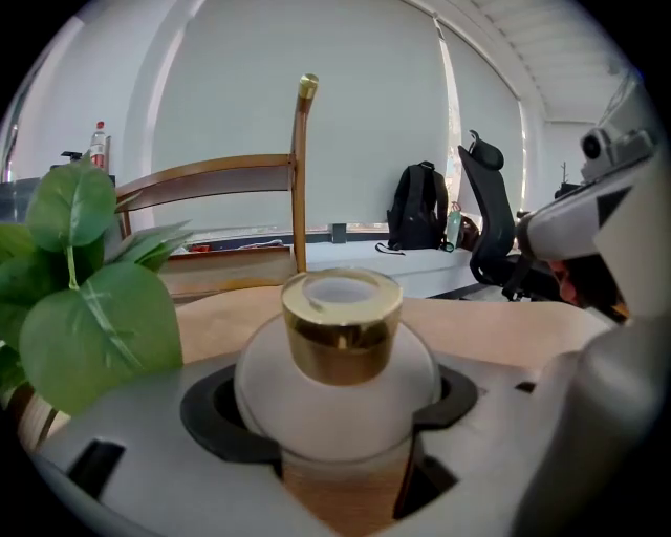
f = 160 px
The spot at (x=398, y=184) appears at a camera distance of 0.771 m.
As far as I can tell, the spot at (x=355, y=170) is 0.746 m from the camera.
The spot at (x=345, y=186) lies at a distance from the spot at (x=239, y=295) of about 0.733 m.
